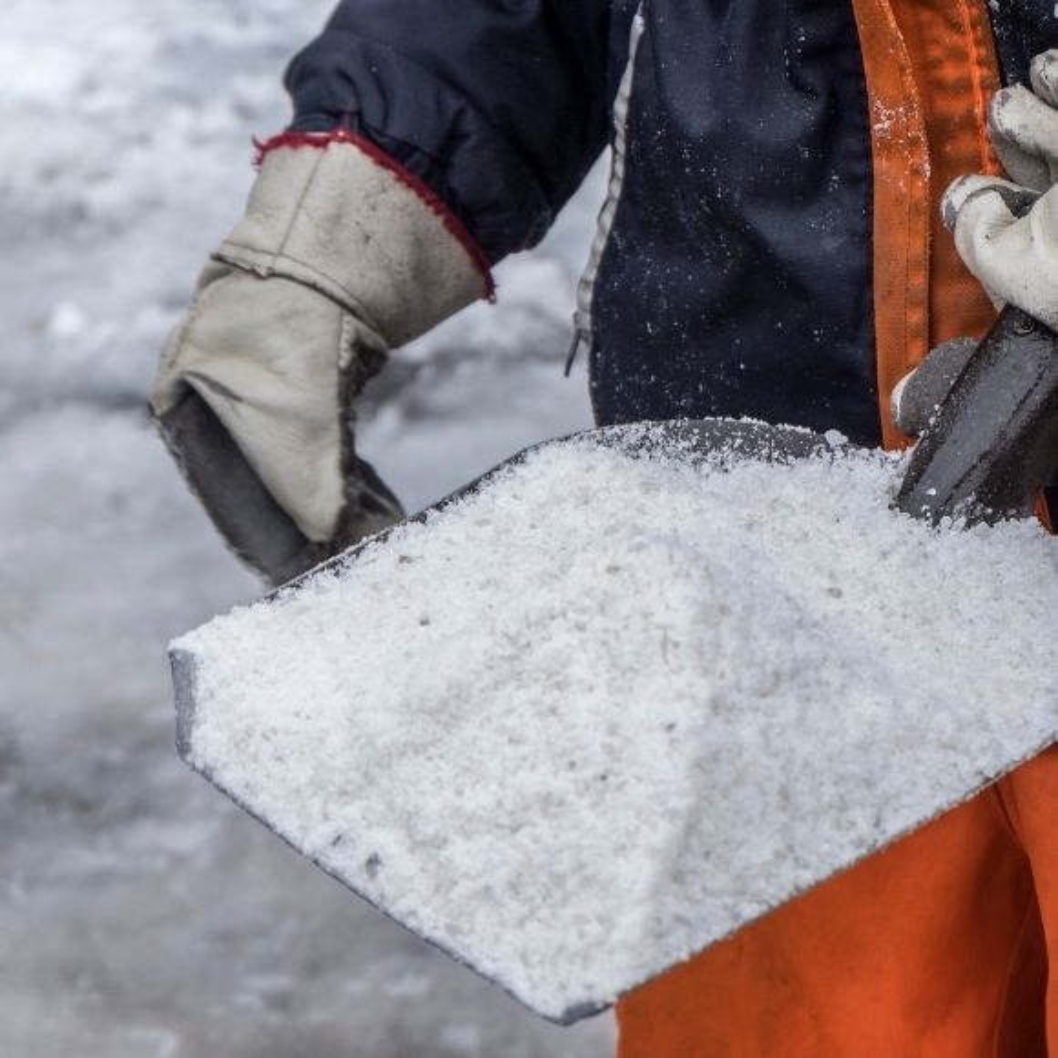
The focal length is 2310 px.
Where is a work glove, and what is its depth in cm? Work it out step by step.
Location: (305, 349)
Edges: (239, 553), (367, 148)
Size in the image = √((367 - 239)² + (553 - 148)²) = 425 px
Actual size ≈ 22.1 cm
Depth = focal length × actual size / size in the image = 2310 × 22.1 / 425 = 120.1 cm
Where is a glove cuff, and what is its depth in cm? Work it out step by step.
Location: (358, 234)
Edges: (256, 183), (489, 296)
Size in the image = √((489 - 256)² + (296 - 183)²) = 259 px
Actual size ≈ 13.4 cm
Depth = focal length × actual size / size in the image = 2310 × 13.4 / 259 = 119.5 cm
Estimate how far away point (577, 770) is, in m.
0.85
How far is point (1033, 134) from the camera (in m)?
0.94
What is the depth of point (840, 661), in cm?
87.5
